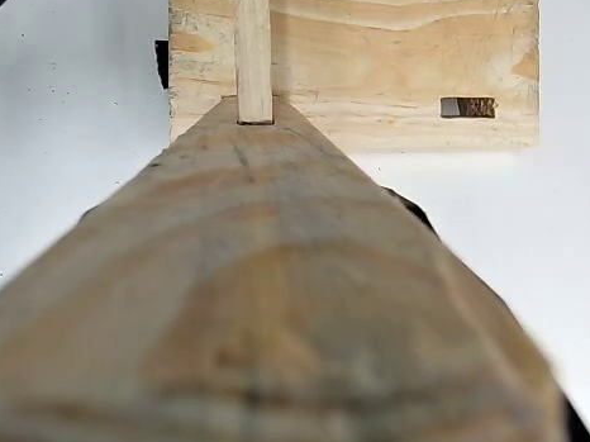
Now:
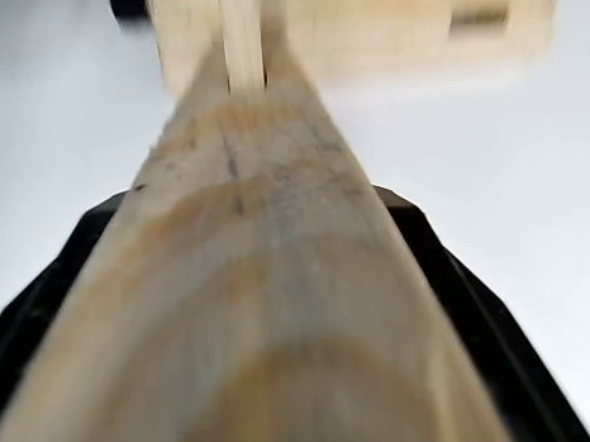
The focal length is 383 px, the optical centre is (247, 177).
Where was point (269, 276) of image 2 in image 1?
moved
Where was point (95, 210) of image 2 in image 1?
on the gripper
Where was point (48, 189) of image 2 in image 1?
[80, 202]
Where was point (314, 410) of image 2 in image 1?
on the gripper
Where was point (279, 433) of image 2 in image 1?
on the gripper
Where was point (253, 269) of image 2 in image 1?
moved
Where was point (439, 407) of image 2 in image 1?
on the gripper
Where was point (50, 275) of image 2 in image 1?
on the gripper
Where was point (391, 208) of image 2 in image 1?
on the gripper
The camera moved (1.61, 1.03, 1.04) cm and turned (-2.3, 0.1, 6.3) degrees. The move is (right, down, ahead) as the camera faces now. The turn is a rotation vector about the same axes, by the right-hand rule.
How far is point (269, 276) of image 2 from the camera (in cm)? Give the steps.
In image 1: it moved, so can't triangulate
Depth ~ 6.1 cm
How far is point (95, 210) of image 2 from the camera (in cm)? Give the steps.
In image 1: it moves with the camera, so can't triangulate
Depth ~ 7.4 cm
